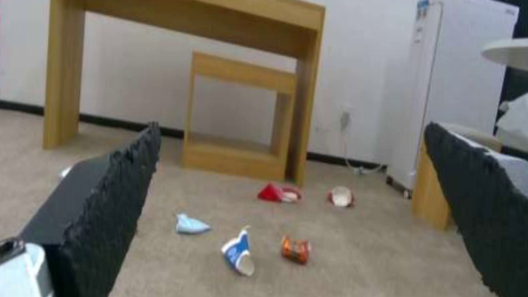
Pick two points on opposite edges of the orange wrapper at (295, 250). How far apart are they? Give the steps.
True span: about 9.2 cm
Opposite edges: (281, 247), (309, 253)
Span in the image = sqrt((309 - 281)^2 + (253 - 247)^2) = 29 px
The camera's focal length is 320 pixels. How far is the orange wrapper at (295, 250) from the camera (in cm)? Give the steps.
Depth = focal length * true span / span in the image = 320 * 9.2 / 29 = 101.5 cm
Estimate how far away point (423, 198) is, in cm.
175.3
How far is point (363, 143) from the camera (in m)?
2.56
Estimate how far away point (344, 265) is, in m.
1.13
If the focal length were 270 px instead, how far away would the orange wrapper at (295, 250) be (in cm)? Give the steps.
Depth = focal length * true span / span in the image = 270 * 9.2 / 29 = 85.7 cm
